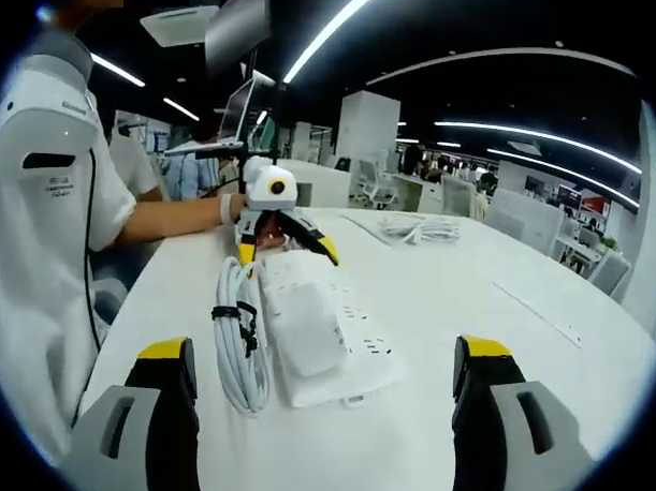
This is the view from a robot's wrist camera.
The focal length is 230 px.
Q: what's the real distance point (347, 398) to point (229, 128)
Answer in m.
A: roughly 0.930 meters
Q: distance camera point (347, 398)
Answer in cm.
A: roughly 15.2 centimeters
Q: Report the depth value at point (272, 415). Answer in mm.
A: roughly 129 millimeters
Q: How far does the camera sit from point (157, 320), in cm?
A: roughly 18.4 centimeters
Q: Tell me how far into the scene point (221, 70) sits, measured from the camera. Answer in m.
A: roughly 3.308 meters
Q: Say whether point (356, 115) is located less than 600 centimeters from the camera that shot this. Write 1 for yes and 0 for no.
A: 1
